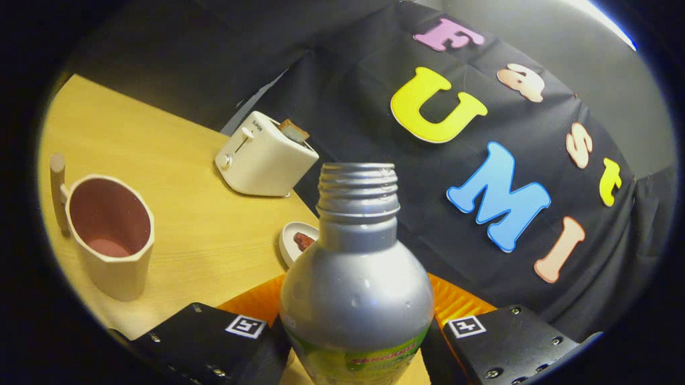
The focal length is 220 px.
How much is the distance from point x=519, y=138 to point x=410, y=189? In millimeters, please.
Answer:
464 millimeters.
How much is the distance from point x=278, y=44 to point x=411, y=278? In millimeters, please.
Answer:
1098 millimeters.
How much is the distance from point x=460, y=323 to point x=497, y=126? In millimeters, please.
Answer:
785 millimeters.
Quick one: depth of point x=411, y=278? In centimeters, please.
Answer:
7.6 centimeters.
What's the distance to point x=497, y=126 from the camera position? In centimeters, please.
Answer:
58.8 centimeters.
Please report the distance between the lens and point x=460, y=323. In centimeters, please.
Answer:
6.4 centimeters.
